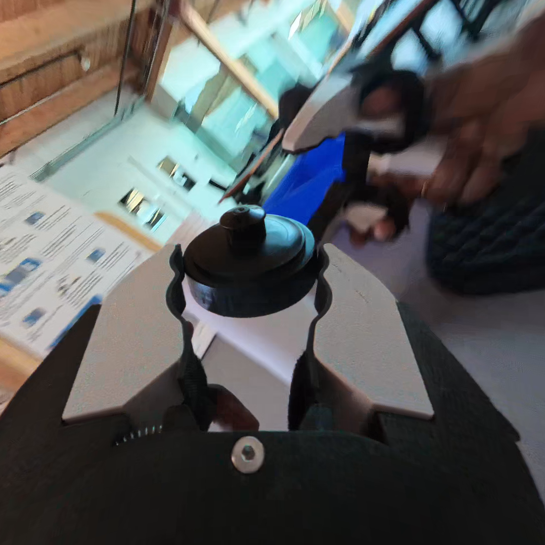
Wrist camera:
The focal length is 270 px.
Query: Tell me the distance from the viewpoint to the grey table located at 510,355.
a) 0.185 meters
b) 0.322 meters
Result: a
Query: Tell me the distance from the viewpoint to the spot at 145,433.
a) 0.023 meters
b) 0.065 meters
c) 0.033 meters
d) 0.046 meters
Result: b
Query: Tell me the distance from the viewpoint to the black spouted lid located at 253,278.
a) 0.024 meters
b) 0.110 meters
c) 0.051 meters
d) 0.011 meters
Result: b
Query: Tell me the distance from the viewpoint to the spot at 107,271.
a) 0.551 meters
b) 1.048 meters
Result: a
